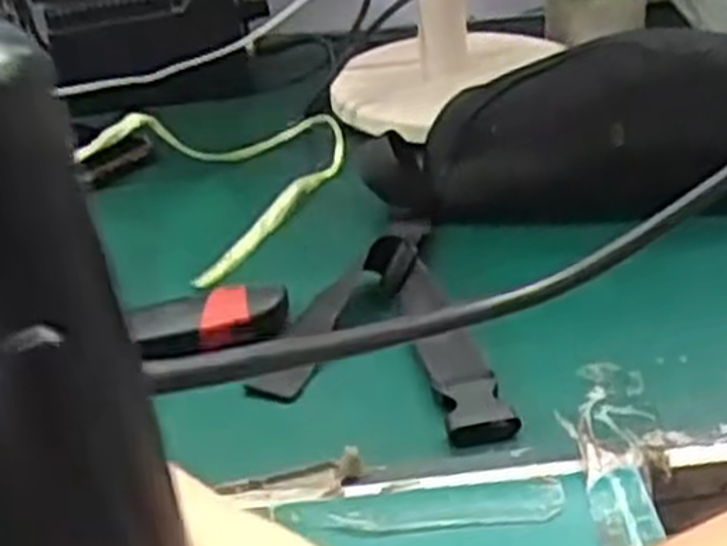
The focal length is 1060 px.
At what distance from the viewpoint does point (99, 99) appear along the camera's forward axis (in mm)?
792

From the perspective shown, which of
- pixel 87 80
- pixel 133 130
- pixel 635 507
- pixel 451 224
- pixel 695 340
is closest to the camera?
pixel 635 507

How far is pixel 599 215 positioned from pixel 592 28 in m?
0.315

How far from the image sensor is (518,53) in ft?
2.710

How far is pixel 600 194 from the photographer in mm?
595

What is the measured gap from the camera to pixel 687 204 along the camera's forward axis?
0.327 metres

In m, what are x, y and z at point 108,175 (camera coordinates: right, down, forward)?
(-0.168, -0.064, 0.703)

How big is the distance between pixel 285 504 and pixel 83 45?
1.621 feet

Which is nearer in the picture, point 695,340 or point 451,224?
point 695,340

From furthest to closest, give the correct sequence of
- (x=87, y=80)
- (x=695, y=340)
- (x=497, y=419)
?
(x=87, y=80) → (x=695, y=340) → (x=497, y=419)

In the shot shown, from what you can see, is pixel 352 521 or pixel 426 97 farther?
pixel 426 97

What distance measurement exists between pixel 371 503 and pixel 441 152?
0.282 metres

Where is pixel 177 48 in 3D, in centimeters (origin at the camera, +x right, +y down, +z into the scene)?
(-14.0, -16.9, 80.2)

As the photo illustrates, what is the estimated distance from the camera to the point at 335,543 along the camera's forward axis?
1.289 ft

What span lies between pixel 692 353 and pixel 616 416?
0.203 feet

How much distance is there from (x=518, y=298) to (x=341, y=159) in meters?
0.399

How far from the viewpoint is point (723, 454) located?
421 mm

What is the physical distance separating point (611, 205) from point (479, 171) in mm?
78

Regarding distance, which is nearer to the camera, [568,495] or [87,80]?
[568,495]

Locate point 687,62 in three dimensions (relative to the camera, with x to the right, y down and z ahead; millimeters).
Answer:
(179, -117, 581)

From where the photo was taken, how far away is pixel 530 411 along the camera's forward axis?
445 millimetres

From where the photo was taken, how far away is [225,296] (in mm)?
520

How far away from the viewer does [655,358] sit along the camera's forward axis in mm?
481
